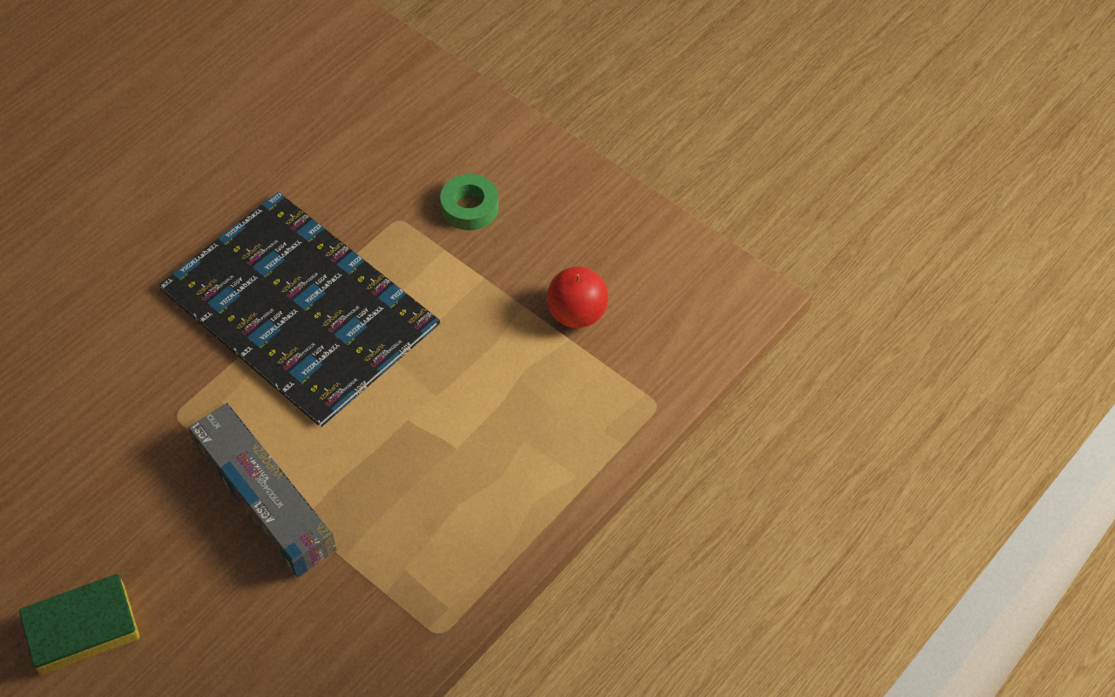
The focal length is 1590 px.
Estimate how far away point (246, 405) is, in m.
1.56
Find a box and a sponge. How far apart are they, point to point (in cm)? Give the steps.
Box: at (263, 490), depth ≈ 146.3 cm
Sponge: at (78, 624), depth ≈ 140.6 cm
Gap in the image plane ≈ 19.0 cm
Depth gap = 146.3 - 140.6 = 5.7 cm
Straight-line distance = √(gap in the image plane² + depth gap²) = √(19.0² + 5.7²) = 19.8 cm
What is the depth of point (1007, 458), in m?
2.49
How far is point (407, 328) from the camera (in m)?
1.59
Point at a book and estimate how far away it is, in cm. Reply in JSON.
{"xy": [300, 307], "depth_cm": 160.7}
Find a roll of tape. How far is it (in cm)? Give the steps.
Pixel: (469, 188)
Edges: (441, 202), (497, 202)
Apparent size = 497 - 441 = 56 px
Real size ≈ 5.9 cm
Depth = focal length · real size / apparent size = 1590 · 5.9 / 56 = 167.5 cm
